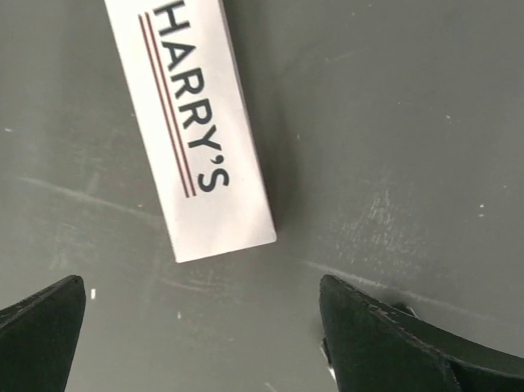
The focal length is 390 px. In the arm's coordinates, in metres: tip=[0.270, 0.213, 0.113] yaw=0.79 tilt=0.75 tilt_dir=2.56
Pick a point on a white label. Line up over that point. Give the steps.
White label: at (169, 30)
Going straight down, the gripper lands at: (225, 252)
Offset right in the image ≈ -0.028 m
Offset up in the image ≈ 0.113 m
Image right, in the arm's axes = (cos(yaw), sin(yaw)) = (cos(0.79), sin(0.79)) = (0.704, 0.710)
Image up, in the arm's axes = (-sin(yaw), cos(yaw)) = (-0.710, 0.704)
Move = offset right × image right + offset up × image up = -0.028 × (0.704, 0.710) + 0.113 × (-0.710, 0.704) = (-0.100, 0.060) m
New position = tip + move = (0.270, 0.213) + (-0.100, 0.060) = (0.170, 0.273) m
Distance to move = √((-0.100)² + 0.060²) = 0.117 m
Lined up to begin with (within 0.02 m)? 0.117 ≥ 0.02, so no
